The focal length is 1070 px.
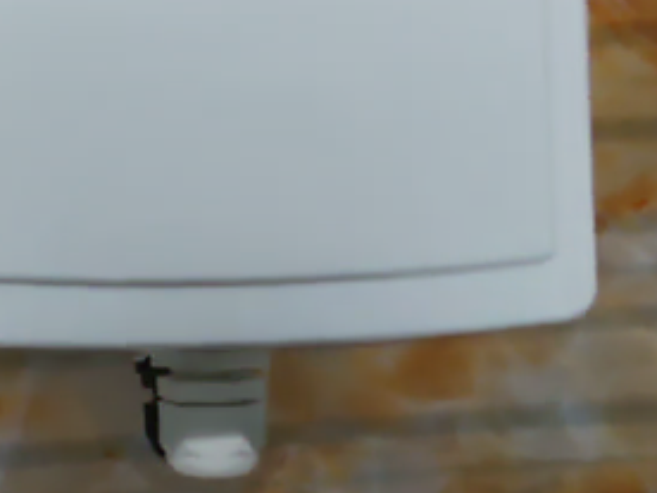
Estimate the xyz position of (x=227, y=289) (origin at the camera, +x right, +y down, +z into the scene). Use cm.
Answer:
(-2.3, 1.0, 24.0)

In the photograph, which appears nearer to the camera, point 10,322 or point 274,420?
point 10,322

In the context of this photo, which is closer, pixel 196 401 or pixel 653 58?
pixel 196 401

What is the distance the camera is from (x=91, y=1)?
0.234 meters

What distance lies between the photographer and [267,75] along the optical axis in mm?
242

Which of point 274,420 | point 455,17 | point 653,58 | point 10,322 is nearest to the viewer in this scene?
point 10,322

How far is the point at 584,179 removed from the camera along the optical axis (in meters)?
0.259

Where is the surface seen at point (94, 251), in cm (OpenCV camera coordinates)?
(-5.1, 0.1, 23.3)

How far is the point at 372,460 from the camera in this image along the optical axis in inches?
17.81

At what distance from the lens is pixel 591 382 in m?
0.474

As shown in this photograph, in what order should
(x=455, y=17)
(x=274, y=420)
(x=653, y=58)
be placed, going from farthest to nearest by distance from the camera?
(x=653, y=58) > (x=274, y=420) > (x=455, y=17)

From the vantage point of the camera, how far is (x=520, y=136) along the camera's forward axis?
0.836 feet

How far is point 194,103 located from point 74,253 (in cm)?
4.3

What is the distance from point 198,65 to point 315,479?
25.0 cm

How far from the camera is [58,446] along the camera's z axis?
42.4cm

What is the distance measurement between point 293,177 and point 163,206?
3.0 centimetres

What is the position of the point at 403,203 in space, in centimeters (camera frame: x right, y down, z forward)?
(1.7, -1.0, 24.8)

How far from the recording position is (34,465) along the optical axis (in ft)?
1.385

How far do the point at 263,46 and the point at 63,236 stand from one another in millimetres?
62

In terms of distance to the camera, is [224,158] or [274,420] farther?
[274,420]

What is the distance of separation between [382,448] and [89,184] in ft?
0.829

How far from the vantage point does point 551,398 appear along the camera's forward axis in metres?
0.470

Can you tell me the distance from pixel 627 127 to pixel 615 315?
8.1cm
